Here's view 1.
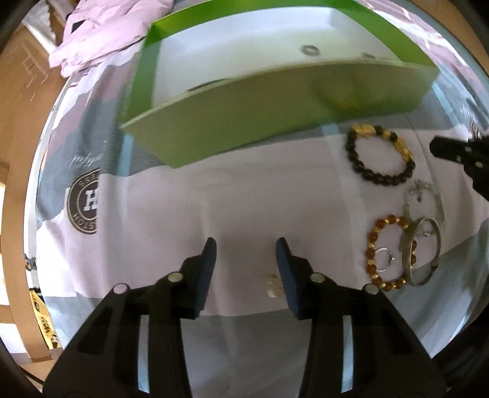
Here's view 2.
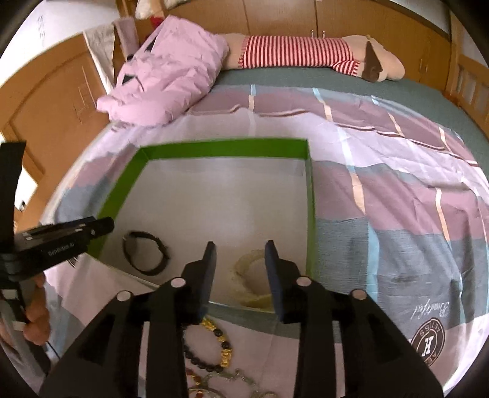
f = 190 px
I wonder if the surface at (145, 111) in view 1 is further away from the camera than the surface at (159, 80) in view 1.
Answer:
No.
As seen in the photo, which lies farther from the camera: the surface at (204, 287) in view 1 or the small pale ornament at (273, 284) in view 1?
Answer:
the small pale ornament at (273, 284) in view 1
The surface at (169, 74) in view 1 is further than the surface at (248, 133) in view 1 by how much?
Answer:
2.3 in behind.
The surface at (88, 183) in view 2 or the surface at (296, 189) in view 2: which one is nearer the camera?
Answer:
The surface at (296, 189) in view 2 is the nearer one.
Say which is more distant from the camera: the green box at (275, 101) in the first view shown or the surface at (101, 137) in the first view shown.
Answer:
The surface at (101, 137) in the first view shown is deeper.
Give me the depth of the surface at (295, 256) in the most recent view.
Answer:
Around 8.3 in.
